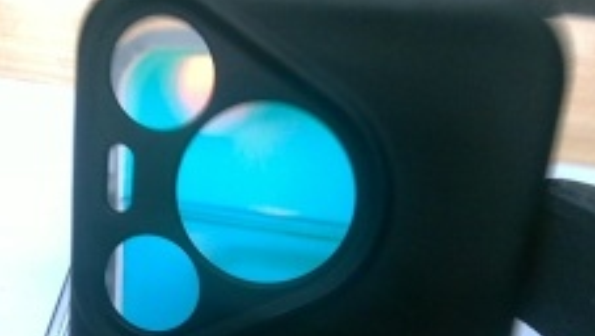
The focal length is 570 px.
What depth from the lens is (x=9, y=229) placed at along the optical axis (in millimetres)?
195

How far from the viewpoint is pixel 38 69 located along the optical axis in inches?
10.61

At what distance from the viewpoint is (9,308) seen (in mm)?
178

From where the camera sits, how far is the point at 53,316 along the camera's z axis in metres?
0.177

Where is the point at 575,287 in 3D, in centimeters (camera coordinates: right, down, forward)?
(4.0, 1.7, 8.8)

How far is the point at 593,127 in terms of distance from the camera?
25.9 cm

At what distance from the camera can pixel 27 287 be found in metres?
0.183

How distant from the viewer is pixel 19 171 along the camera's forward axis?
210 millimetres

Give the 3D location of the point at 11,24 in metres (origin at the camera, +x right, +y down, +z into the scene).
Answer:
(-0.150, -0.076, 0.288)

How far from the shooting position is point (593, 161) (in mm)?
249

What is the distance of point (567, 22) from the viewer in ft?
0.955
